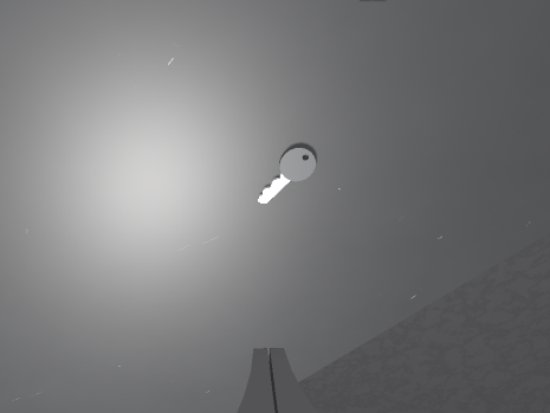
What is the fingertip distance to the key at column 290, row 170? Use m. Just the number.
0.149

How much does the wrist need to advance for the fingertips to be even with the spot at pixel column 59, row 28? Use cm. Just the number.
14.9

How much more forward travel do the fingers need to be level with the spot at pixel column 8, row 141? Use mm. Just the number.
151

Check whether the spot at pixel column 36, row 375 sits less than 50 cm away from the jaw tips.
Yep

